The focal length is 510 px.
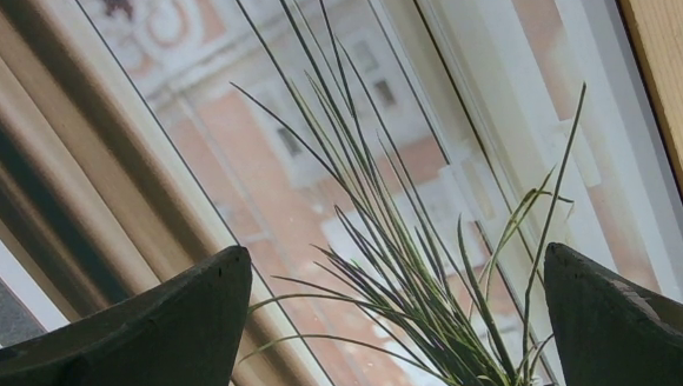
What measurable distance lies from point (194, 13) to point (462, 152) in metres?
0.109

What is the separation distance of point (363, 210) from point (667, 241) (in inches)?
4.54

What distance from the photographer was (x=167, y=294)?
10.6 cm

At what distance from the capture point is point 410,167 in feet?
0.627

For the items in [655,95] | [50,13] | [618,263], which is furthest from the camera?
[50,13]

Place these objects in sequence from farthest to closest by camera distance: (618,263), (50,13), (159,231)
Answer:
(159,231)
(50,13)
(618,263)

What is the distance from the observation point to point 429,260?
0.205 m

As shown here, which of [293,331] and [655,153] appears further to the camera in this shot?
[293,331]

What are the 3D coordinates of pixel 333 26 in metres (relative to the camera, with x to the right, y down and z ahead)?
(-0.002, -0.058, 0.177)

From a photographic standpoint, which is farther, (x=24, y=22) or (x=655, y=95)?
(x=24, y=22)

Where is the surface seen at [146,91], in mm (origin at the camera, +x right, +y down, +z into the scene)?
(-75, -40, 208)

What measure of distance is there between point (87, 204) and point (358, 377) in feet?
0.481

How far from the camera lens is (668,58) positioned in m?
0.139

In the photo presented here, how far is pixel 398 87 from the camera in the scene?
0.180 m

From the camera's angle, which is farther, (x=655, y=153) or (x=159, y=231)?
(x=159, y=231)

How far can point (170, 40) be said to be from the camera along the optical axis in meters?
0.196

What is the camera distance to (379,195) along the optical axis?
19.9cm

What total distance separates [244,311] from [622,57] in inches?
5.53

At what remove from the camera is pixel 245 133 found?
20.4cm

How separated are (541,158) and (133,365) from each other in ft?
0.469

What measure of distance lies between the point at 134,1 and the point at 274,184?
8.4cm

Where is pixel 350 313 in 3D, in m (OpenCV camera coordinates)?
(0.004, 0.054, 0.228)

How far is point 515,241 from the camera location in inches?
7.55
